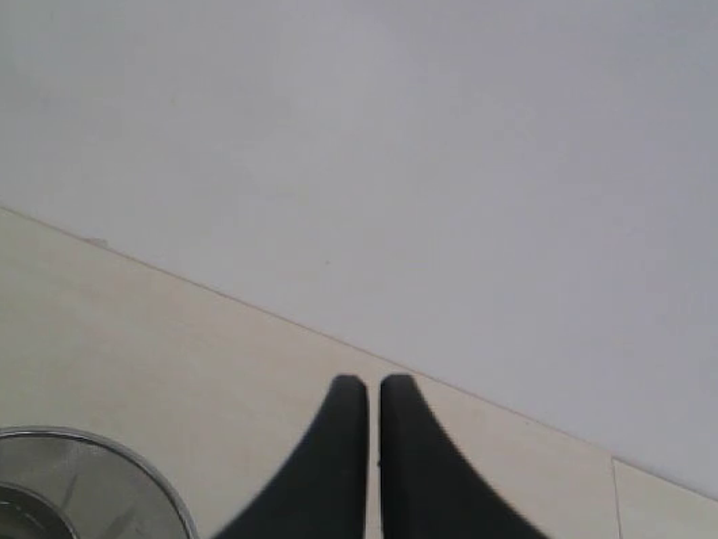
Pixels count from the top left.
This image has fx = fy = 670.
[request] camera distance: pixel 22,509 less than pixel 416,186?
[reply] Yes.
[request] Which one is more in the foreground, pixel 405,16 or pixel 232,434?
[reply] pixel 405,16
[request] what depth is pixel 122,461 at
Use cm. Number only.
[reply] 48.0
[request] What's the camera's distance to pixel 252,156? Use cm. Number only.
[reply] 56.4
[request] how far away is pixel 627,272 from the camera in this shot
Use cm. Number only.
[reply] 56.7
